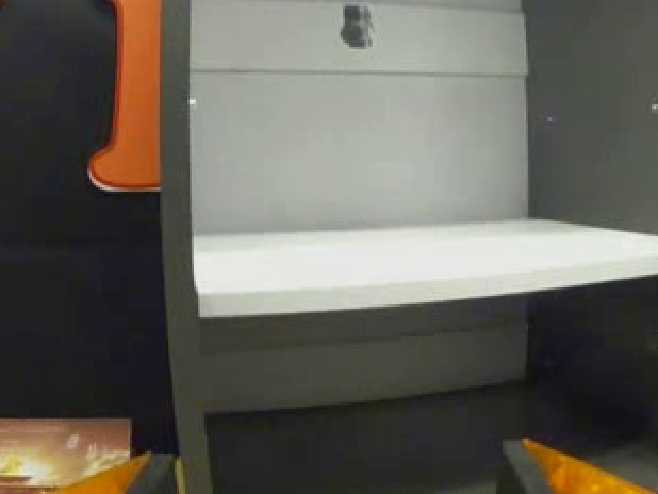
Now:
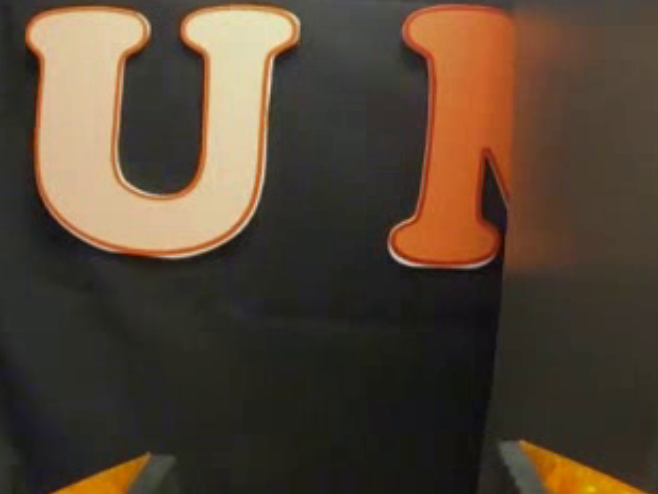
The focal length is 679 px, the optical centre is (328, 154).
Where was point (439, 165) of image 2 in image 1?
[128, 97]
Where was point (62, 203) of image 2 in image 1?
out of view
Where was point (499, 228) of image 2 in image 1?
[170, 151]
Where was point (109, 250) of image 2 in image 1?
out of view
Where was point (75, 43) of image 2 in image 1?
out of view
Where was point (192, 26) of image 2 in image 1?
out of view
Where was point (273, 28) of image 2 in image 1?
out of view
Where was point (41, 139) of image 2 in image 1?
out of view
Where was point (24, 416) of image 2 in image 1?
out of view
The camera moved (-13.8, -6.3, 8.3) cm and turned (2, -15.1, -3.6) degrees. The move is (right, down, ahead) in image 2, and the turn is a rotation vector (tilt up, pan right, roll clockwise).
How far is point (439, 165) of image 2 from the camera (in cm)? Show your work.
Match in image 1: (128, 97)
Lens distortion: too large to triangulate
Estimated depth ≈ 68.8 cm
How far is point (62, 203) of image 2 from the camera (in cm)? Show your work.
Match in image 1: out of view, so can't triangulate
Estimated depth ≈ 71.7 cm
